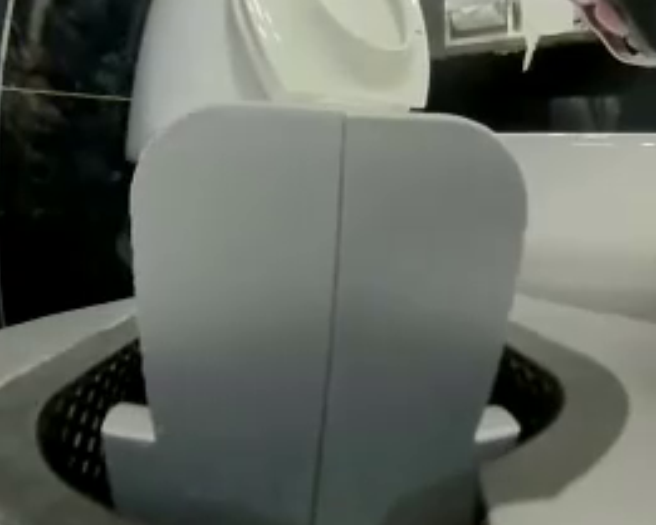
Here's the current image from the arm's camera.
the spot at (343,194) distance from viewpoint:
6 centimeters
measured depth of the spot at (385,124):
6 centimeters
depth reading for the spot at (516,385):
9 centimeters
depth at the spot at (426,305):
7 centimeters
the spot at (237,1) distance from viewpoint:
33 centimeters
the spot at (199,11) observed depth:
38 centimeters
